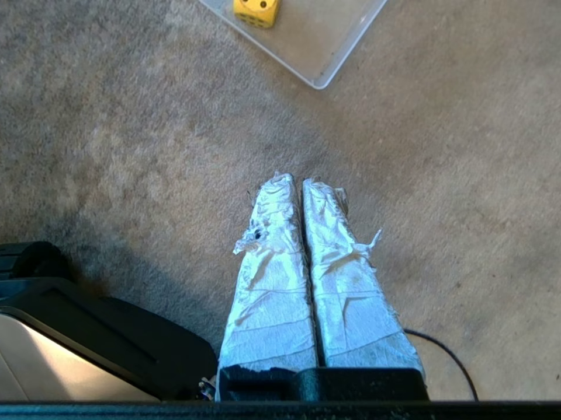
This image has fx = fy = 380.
<question>Along the viewing direction, how far away is pixel 131,247?</question>
<answer>0.537 m.</answer>
<question>How far back from the lens is pixel 58,144?</question>
<answer>0.506 m.</answer>
<question>What's the camera's distance to pixel 482,319?</question>
<answer>0.577 m.</answer>
<question>What's the depth to pixel 449,110?</question>
<answer>0.511 m.</answer>
<question>Not the pixel distance, the real one: how far is pixel 58,144 from pixel 131,247?</question>
<answer>0.173 m.</answer>
